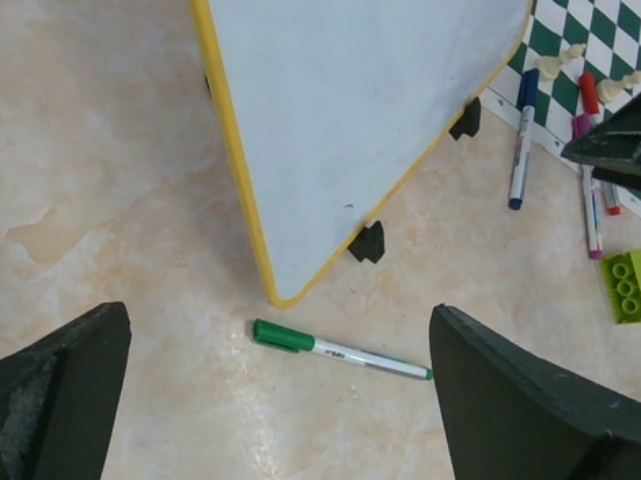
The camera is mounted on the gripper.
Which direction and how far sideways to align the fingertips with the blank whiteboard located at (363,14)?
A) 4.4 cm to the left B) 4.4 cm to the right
B) 4.4 cm to the right
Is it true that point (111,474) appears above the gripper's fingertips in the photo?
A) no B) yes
A) no
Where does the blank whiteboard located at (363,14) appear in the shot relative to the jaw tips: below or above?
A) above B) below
A) above
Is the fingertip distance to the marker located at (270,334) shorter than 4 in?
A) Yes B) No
B) No
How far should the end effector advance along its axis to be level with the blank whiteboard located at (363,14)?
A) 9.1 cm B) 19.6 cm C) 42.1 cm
B) 19.6 cm
